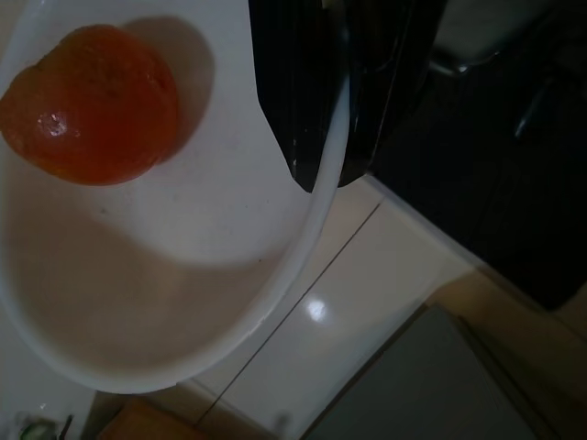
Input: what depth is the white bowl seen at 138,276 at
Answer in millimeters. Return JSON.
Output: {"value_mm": 136}
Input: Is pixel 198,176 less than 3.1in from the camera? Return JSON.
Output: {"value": false}
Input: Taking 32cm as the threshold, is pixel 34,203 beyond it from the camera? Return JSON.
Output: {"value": false}
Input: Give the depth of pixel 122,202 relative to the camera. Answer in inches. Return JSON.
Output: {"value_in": 5.8}
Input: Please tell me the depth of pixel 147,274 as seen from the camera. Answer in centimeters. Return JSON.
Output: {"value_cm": 13.6}
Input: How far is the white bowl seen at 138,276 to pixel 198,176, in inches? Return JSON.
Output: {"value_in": 1.7}
